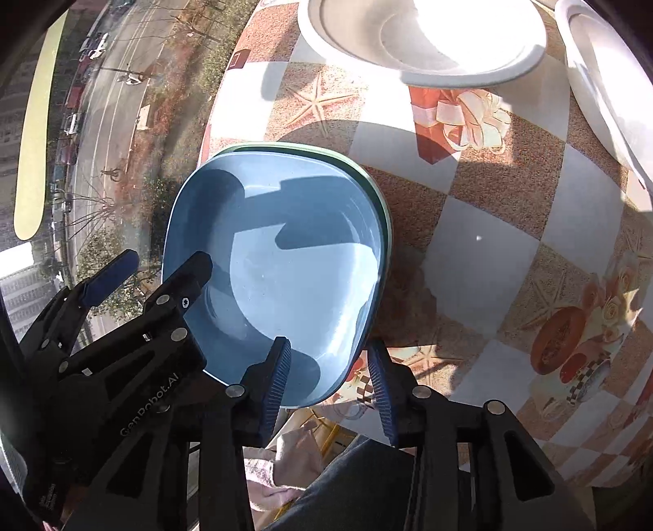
Can you tell how far the spot at pixel (x=127, y=406) is from the camera? Roughly is fine.
Answer: 5 cm
How far do you reckon the spot at pixel (x=494, y=293) is from the spot at pixel (x=258, y=369)? Roughly is fine.
Answer: 14 cm
From the camera, how far is the spot at pixel (x=497, y=278)? Roughly is fine.
Answer: 13 cm
how far is it the spot at pixel (x=178, y=253) to the spot at pixel (x=127, y=406)
Roughly is fine.
Answer: 11 cm
Please tell me the depth of the spot at pixel (x=351, y=105) as seen from the camera. Roughly is fine.
Answer: 13 cm
Estimate how far from the lens the spot at pixel (x=494, y=293) is. Roughly is fine.
Answer: 13 cm
So how much further back is the spot at pixel (x=337, y=99) than the spot at pixel (x=258, y=369), then? Roughly is fine.
Answer: 5 cm
